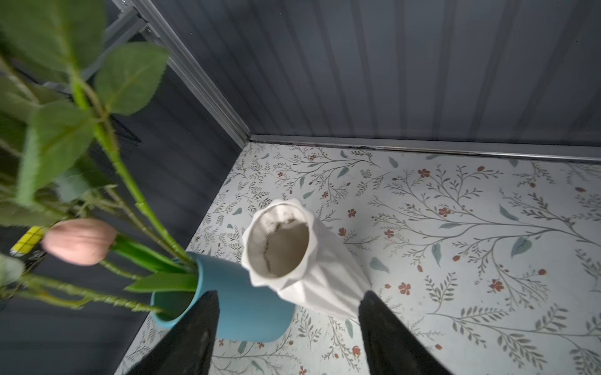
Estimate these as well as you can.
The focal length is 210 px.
Input: To get the pink-budded flower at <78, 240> over to the white vase at <299, 271>, would it have to go right or left in the image?
Output: Right.
Input: Going by the photo, to move the pink-budded flower to where the blue vase at <255, 314> is, would you go right or left?
Output: Right.
Input: In the direction the gripper is pointing, would moving 2 centimeters take the fingertips beyond the white vase at <299, 271>? True or false?
Output: False.
Input: If the robot picked up the pink-budded flower and carried it over to the blue vase at <255, 314>, would it move up or down in the image?
Output: Down.
Input: When the pink-budded flower is the comparison point, does the blue vase at <255, 314> sit farther from the camera or closer to it?
Output: Farther.
